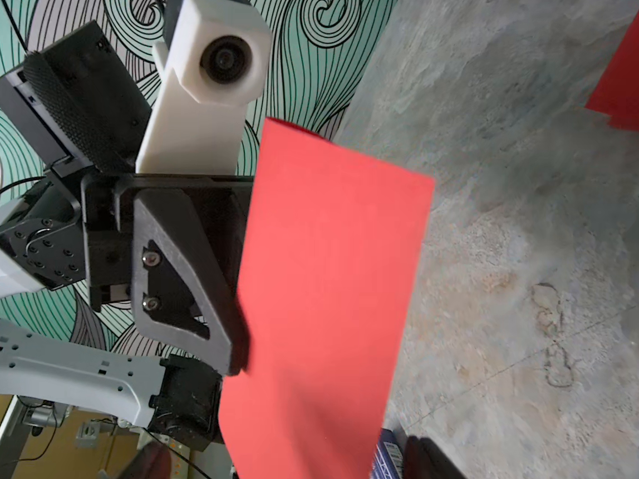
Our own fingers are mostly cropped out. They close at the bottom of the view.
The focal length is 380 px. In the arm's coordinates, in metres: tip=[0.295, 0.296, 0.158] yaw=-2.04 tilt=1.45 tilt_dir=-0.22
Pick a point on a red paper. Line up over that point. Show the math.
Red paper: pixel (338, 212)
Where the gripper would land: (335, 473)
Offset right in the picture ≈ 0.050 m
Offset up in the picture ≈ 0.034 m
Picture right, in the arm's axes = (cos(yaw), sin(yaw)) = (cos(-2.04), sin(-2.04)) = (-0.452, -0.892)
Picture up, in the arm's axes = (-sin(yaw), cos(yaw)) = (0.892, -0.452)
Move = offset right * picture right + offset up * picture up = 0.050 * (-0.452, -0.892) + 0.034 * (0.892, -0.452) = (0.008, -0.060) m
Target = tip + move = (0.295, 0.296) + (0.008, -0.060) = (0.303, 0.236) m
Distance to move = sqrt(0.008^2 + (-0.060)^2) = 0.061 m
Lined up before the move (within 0.02 m)? 0.061 >= 0.02, so no
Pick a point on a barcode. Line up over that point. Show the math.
Barcode: pixel (390, 445)
Where the gripper would land: (335, 473)
Offset right in the picture ≈ -0.128 m, ignoring height (the point only appears right of the landing spot because of the viewpoint)
Offset up in the picture ≈ 0.076 m
Picture right, in the arm's axes = (cos(yaw), sin(yaw)) = (cos(-2.04), sin(-2.04)) = (-0.452, -0.892)
Picture up, in the arm's axes = (-sin(yaw), cos(yaw)) = (0.892, -0.452)
Move = offset right * picture right + offset up * picture up = -0.128 * (-0.452, -0.892) + 0.076 * (0.892, -0.452) = (0.126, 0.080) m
Target = tip + move = (0.295, 0.296) + (0.126, 0.080) = (0.421, 0.376) m
Distance to move = sqrt(0.126^2 + 0.080^2) = 0.149 m
Lined up before the move (within 0.02 m)? 0.149 >= 0.02, so no
